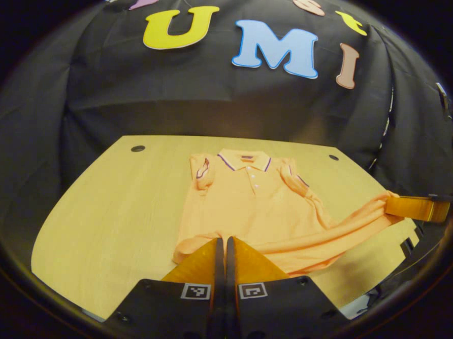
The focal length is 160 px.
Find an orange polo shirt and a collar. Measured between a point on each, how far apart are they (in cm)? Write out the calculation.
Orange polo shirt: pixel (252, 200), depth ~ 37.8 cm
Collar: pixel (231, 156), depth ~ 56.9 cm
Difference across the image ~ 14.4 cm
Depth difference = 56.9 - 37.8 = 19.1 cm
Straight-line distance = sqrt(difference across the image**2 + depth difference**2) = sqrt(14.4**2 + 19.1**2) = 23.9 cm
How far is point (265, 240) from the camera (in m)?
0.274
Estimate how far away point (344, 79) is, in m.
0.529
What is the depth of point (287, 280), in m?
0.063
